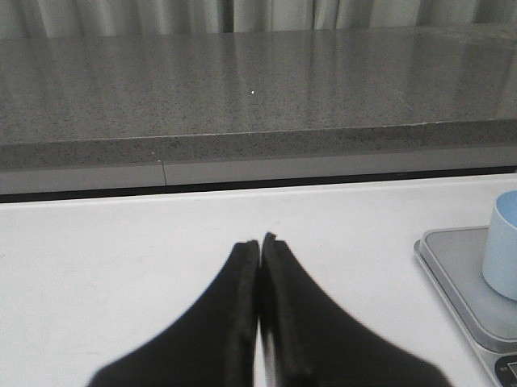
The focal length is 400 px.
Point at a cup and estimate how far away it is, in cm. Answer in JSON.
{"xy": [499, 262], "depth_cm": 35.9}
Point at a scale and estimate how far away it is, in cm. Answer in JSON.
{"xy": [449, 254], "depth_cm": 42.1}
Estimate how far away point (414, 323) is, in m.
0.393
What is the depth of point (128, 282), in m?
0.446
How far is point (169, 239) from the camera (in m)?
0.508
